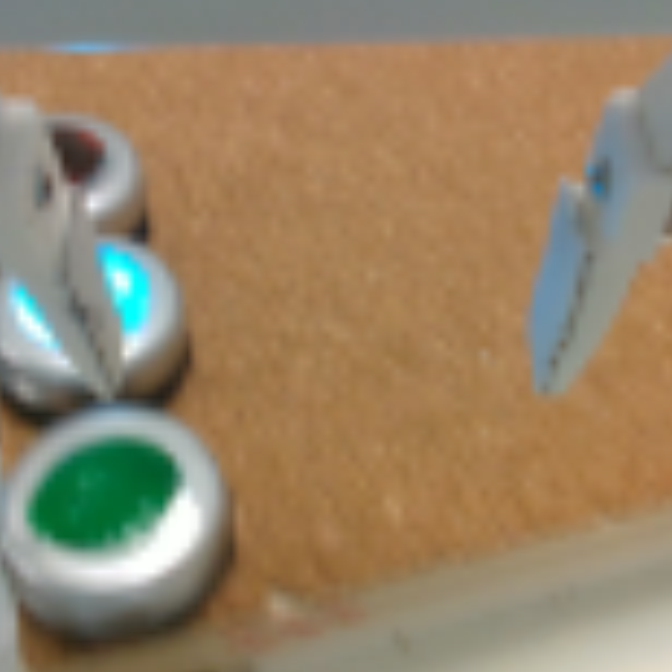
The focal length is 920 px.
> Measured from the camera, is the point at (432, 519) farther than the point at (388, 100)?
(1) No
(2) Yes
1
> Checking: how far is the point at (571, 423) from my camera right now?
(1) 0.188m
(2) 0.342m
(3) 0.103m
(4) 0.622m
2
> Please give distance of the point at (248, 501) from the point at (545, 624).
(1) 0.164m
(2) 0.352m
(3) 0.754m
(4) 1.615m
1
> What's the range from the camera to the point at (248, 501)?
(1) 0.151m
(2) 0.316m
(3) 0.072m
2
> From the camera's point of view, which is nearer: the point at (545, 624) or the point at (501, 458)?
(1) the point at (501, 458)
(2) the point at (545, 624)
1
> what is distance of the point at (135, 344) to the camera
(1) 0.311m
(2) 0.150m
1
